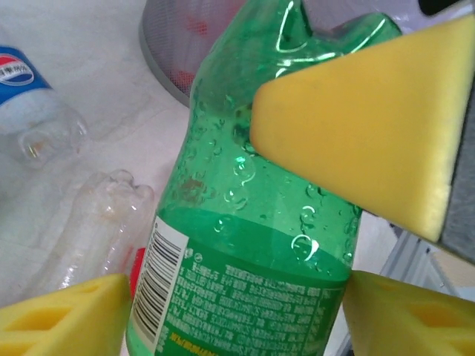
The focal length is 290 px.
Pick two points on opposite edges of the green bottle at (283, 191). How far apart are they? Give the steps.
Actual span ≈ 5.2 cm
Opposite edges: (175, 165), (361, 210)
Span in pixels = √((361 − 175)² + (210 − 165)²) = 191 px
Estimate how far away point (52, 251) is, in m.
0.239
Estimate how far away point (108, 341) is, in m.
0.078
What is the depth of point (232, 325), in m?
0.066
